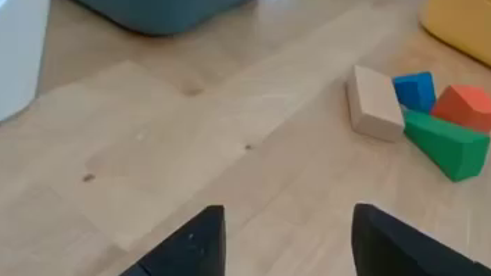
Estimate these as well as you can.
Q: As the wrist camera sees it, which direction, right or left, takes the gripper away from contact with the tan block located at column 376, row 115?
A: Left
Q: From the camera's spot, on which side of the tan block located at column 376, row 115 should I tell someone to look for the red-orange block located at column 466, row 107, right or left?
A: Right
